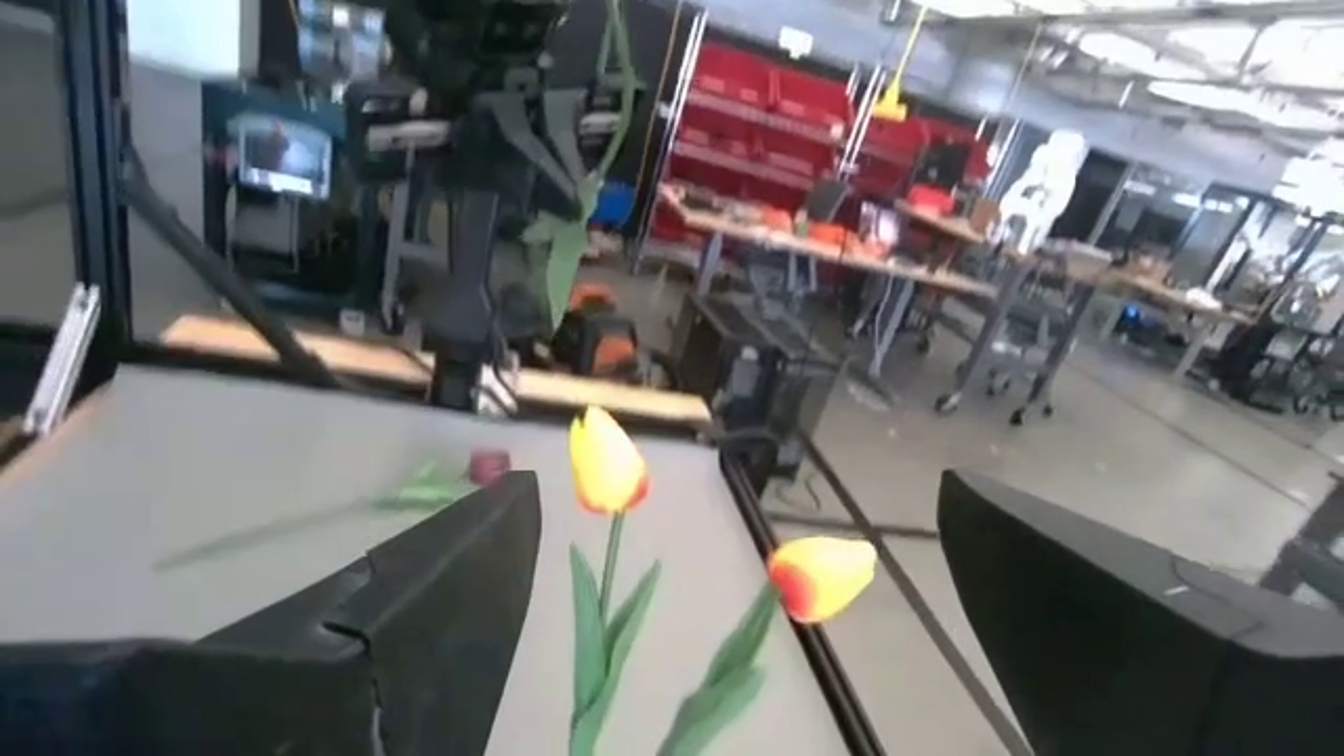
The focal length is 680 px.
> How long is the yellow tulip at 603,454 at its longest point? (Unit: centimetres) Round it. Write numbers in words.
Five centimetres.
> What would you say the width of the yellow tulip at 603,454 is? (Unit: centimetres) Round it. Write numbers in words.
Three centimetres.
> Estimate depth: the yellow tulip at 603,454. (Unit: centimetres) Round it. Write numbers in words.
Thirty-one centimetres.
> distance camera the broad green leaf at 591,647
(Unit: centimetres) Round it. Write numbers in words.
Thirty-one centimetres.
